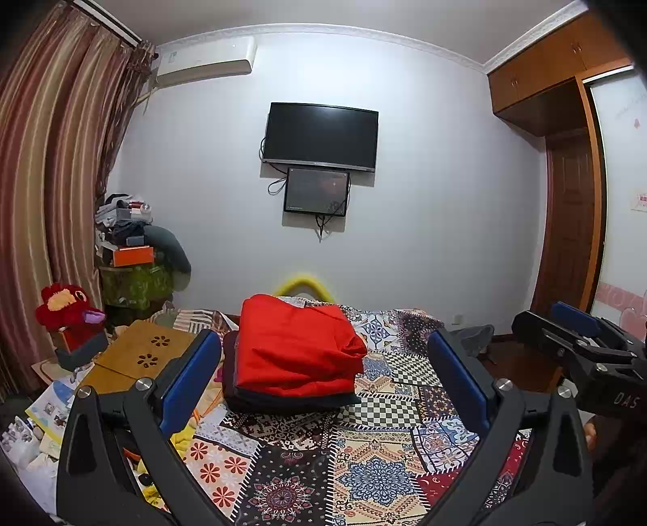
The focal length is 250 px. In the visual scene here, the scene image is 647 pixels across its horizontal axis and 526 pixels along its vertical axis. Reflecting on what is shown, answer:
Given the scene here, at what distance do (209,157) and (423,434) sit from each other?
72.82 inches

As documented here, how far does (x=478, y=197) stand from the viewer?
1.610 m

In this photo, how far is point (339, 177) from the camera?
1494 mm

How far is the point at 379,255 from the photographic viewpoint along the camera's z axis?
5.493 ft

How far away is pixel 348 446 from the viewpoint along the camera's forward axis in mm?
379

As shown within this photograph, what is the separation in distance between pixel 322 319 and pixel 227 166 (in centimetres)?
141.2

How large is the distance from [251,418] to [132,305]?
131.2cm

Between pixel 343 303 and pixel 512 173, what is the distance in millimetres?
1832

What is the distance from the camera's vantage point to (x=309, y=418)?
1.516 feet

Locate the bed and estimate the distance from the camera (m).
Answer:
(376,409), 0.502 m

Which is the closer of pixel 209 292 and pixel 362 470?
pixel 362 470

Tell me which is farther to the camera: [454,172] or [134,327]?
[454,172]

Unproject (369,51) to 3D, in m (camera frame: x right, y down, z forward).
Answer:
(0.351, -1.609, 1.358)

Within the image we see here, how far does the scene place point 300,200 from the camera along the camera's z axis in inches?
59.68

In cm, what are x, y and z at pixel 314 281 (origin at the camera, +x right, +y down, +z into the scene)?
(-5.8, 13.1, 167.8)

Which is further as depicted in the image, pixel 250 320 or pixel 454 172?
pixel 454 172

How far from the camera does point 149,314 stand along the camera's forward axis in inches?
50.68

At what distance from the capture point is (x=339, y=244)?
5.418 ft
